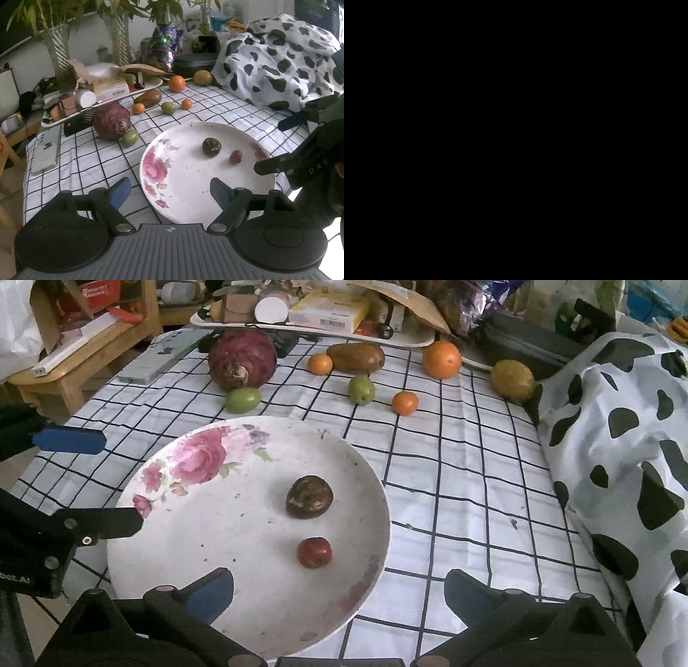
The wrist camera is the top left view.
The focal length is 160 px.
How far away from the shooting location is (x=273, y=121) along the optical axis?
0.346 metres

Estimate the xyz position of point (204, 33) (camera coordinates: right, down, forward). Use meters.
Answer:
(0.165, -0.544, 0.644)

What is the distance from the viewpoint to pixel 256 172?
0.564ft

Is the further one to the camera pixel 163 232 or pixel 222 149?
pixel 222 149

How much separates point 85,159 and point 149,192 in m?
0.168

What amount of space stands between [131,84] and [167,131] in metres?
0.327

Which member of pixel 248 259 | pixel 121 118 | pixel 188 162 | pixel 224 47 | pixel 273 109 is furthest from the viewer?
pixel 224 47

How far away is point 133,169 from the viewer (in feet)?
0.857

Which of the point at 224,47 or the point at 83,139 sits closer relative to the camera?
the point at 83,139

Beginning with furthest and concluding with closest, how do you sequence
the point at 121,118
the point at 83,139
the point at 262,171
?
the point at 83,139
the point at 121,118
the point at 262,171

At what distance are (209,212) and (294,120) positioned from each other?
0.627ft

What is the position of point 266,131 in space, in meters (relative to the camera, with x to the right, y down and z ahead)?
(0.217, -0.027, 0.316)

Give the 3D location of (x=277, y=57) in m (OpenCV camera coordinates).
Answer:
(0.414, -0.332, 0.450)

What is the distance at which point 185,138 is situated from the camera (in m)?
0.291

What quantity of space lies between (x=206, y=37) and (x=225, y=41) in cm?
8.6

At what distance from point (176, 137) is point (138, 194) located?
121 millimetres

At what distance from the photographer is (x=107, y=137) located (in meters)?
0.294

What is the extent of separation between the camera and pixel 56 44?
365mm

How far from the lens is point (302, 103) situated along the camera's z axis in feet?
1.017

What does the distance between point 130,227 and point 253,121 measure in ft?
1.214

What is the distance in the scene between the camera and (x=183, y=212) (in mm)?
193

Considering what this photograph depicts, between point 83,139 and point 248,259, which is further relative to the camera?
point 83,139

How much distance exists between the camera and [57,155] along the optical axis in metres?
0.293
